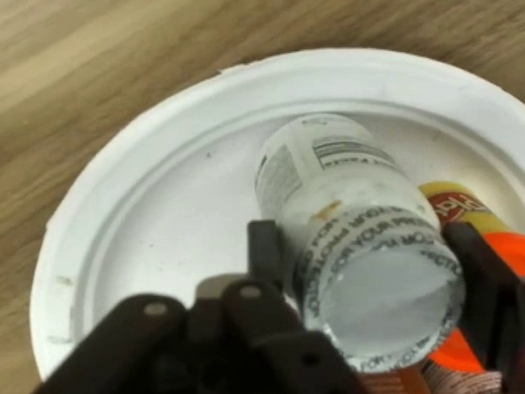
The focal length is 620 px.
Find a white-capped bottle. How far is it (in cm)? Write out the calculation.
Pixel: (376, 280)
Endpoints: (295, 264), (433, 211)
Apparent size = sqrt((433 - 295)**2 + (264 - 211)**2) = 148 px
Physical size ~ 3.8 cm
Depth = focal length * physical size / apparent size = 620 * 3.8 / 148 = 15.9 cm
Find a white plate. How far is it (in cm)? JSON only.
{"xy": [145, 231], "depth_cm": 23.4}
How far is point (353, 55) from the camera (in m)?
0.20
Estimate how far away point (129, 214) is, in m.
0.23
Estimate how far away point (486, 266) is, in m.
0.14
